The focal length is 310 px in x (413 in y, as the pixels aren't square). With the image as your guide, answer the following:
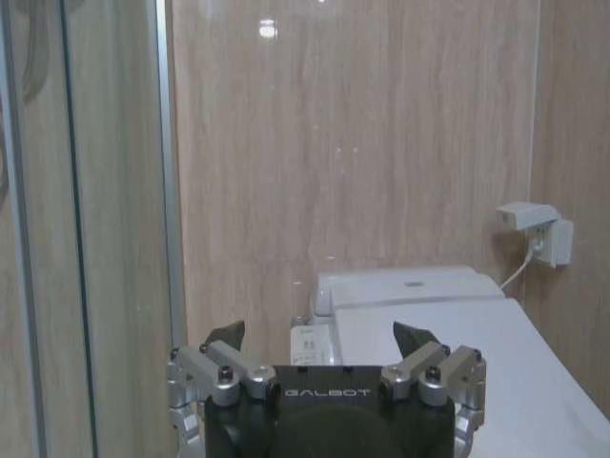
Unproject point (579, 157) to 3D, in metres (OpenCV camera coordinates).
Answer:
(0.713, -0.150, 0.813)

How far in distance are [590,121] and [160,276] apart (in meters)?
1.164

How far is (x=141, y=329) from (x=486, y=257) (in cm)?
101.9

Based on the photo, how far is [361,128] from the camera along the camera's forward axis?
91.2 centimetres

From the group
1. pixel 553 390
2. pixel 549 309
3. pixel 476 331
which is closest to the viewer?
pixel 553 390

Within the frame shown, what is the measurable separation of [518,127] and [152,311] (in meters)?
1.146

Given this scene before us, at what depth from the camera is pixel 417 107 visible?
919 mm

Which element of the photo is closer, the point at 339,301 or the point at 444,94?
the point at 339,301

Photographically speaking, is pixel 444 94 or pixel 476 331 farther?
pixel 444 94

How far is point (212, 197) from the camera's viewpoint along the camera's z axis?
903 mm

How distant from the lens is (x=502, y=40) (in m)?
0.926

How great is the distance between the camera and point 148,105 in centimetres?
82.1

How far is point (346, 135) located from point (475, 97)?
402 millimetres

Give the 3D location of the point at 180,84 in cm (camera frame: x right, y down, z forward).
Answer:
(-36.8, -32.1, 88.4)

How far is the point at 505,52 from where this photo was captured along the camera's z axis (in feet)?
3.047

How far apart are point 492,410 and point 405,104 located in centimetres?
66.1

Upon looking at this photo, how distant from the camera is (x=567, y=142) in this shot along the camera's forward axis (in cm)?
84.3

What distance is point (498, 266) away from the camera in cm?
98.0

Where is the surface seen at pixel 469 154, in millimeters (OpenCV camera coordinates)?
(491, -183, 944)

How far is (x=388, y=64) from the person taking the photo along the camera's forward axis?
90.4cm

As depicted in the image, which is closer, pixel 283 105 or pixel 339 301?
pixel 339 301

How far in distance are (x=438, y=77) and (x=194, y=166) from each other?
2.442 feet

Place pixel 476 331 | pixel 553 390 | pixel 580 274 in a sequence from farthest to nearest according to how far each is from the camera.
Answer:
pixel 580 274
pixel 476 331
pixel 553 390
